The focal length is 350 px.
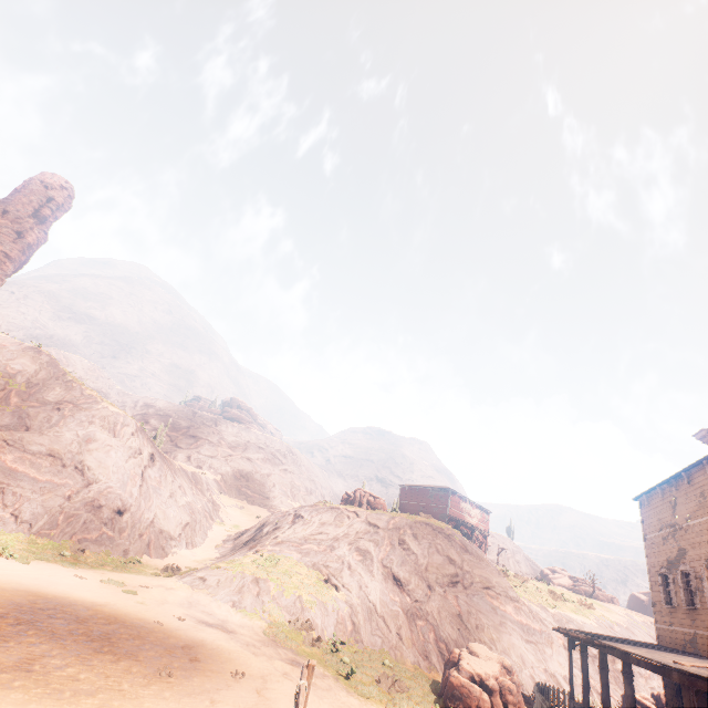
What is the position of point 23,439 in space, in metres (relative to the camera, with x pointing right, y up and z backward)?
(-22.18, -5.76, -23.78)

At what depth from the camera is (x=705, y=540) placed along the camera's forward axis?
47.6 feet

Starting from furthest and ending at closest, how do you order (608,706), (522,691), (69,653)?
(522,691)
(608,706)
(69,653)

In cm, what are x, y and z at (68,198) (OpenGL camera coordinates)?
(-4640, 2522, -5744)

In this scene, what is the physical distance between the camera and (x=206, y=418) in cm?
6456

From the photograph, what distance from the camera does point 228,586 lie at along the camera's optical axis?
19250 millimetres

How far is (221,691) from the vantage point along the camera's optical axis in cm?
954

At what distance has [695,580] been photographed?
48.7ft

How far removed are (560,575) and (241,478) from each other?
5215 centimetres

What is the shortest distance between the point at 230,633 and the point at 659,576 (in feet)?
67.5

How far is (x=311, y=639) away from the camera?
16297 millimetres

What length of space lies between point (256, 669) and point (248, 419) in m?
61.2

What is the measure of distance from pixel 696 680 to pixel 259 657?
13.0 m

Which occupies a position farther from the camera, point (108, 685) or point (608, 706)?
point (608, 706)

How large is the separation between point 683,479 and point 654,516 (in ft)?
11.9

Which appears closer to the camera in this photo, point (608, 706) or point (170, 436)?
point (608, 706)

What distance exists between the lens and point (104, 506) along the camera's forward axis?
80.0 feet

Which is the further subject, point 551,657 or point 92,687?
point 551,657

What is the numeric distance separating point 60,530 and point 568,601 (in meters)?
38.8

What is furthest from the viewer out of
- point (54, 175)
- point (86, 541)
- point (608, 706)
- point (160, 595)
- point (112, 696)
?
point (54, 175)

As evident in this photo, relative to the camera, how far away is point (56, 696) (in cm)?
728

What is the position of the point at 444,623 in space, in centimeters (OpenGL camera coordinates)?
(543, -1623, -2133)

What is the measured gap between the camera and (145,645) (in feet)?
36.4
